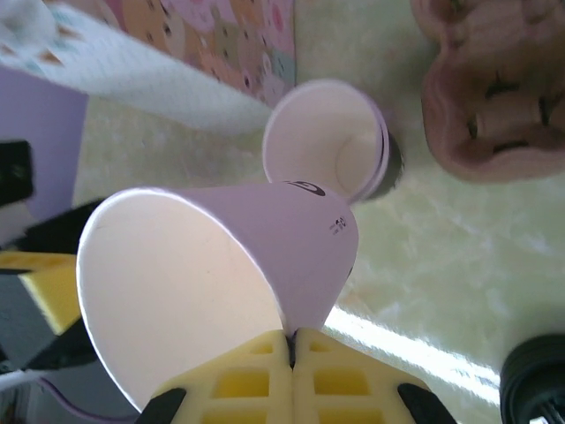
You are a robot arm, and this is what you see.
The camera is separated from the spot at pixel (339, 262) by 5.6 in.
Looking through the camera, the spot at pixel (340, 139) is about 12.8 in away.
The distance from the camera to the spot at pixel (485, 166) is 8.9 in.
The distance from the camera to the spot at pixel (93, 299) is 5.0 in.
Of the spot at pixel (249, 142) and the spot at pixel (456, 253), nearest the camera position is the spot at pixel (456, 253).
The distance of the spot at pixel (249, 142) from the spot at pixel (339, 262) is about 12.1 in.
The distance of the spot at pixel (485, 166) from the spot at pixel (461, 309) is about 5.3 in.
